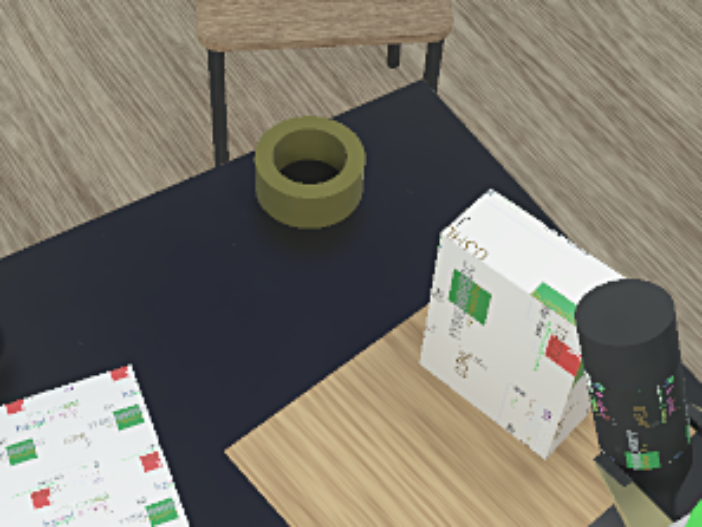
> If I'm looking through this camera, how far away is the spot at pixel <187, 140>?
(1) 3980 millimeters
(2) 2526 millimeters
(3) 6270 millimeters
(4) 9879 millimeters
2
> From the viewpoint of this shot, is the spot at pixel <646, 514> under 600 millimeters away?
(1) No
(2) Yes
1
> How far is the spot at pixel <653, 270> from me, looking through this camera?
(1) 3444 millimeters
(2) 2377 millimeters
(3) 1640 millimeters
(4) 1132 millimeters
2
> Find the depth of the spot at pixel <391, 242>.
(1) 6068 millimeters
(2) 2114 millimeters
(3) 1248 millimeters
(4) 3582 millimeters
3
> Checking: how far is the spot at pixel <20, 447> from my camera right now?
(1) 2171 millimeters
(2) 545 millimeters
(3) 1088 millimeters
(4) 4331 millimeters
3
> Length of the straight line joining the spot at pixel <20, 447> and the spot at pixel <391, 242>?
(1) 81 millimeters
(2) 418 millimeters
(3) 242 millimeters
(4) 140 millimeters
2
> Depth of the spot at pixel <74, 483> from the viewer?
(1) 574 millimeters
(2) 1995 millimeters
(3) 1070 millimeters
3
